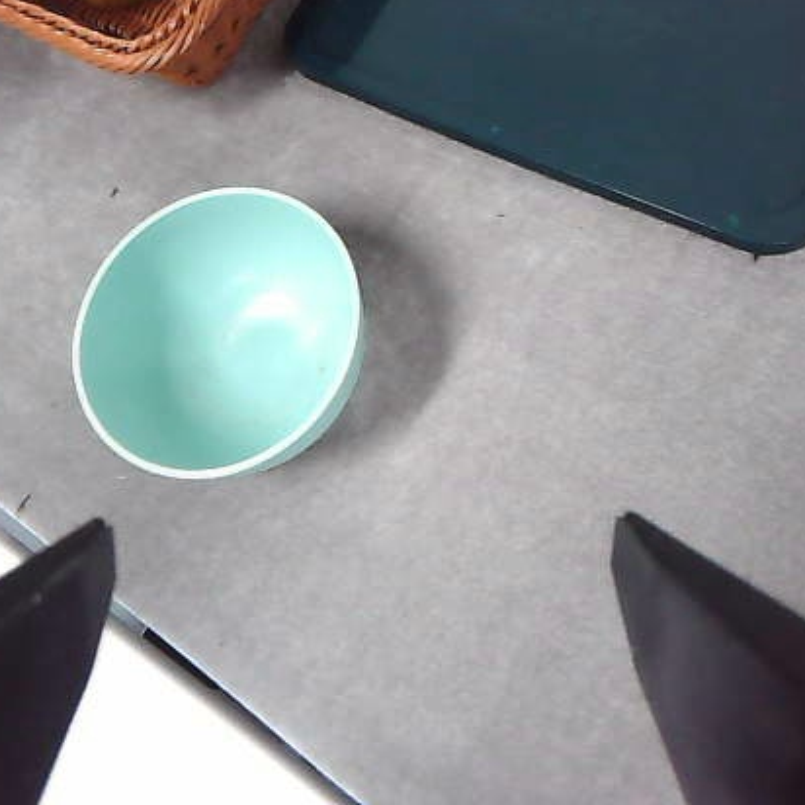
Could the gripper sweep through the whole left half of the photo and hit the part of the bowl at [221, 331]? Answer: yes
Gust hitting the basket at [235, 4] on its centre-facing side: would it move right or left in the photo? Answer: left
